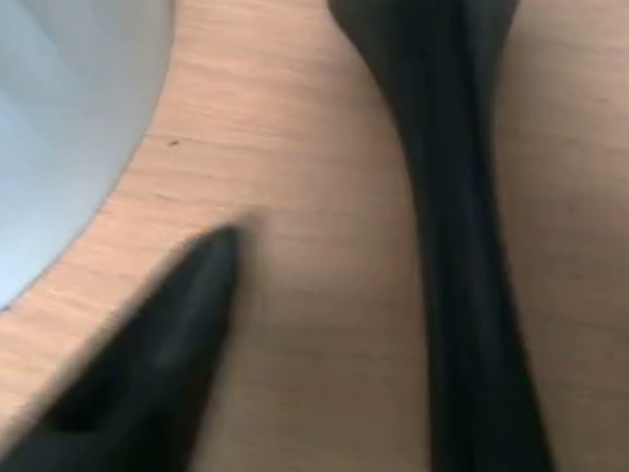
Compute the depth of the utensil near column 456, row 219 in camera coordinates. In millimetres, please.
Looking through the camera, the utensil near column 456, row 219 is about 129 millimetres away.

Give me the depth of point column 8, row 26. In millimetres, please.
The image puts point column 8, row 26 at a depth of 144 millimetres.

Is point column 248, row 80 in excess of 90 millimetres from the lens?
Yes.

